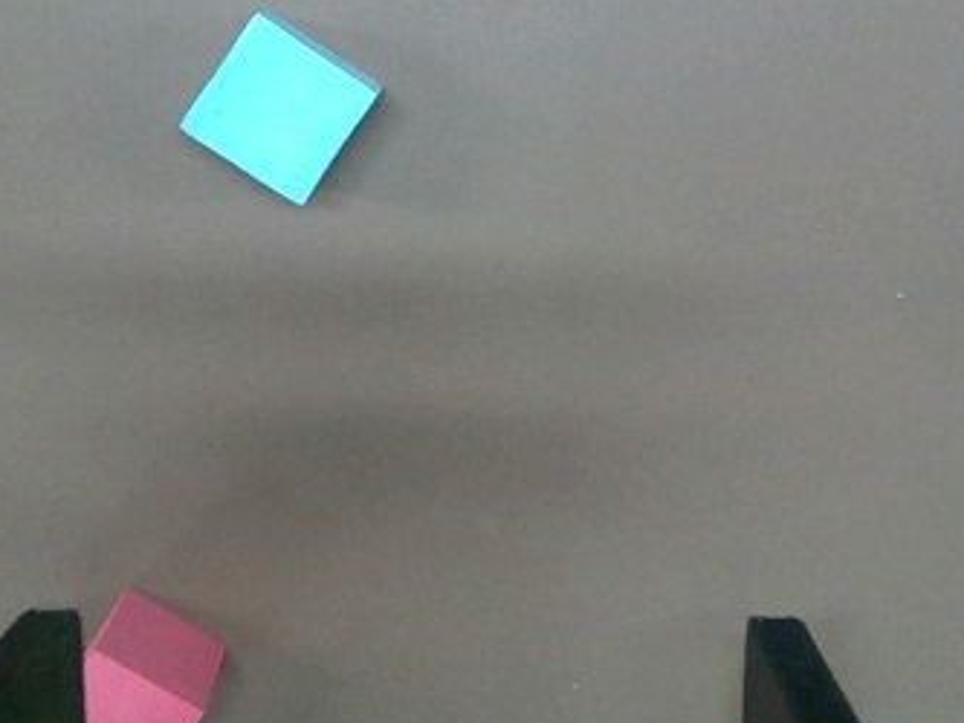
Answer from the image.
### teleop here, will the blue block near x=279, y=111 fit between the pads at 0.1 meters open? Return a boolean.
True

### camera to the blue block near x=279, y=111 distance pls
I'd estimate 471 millimeters.

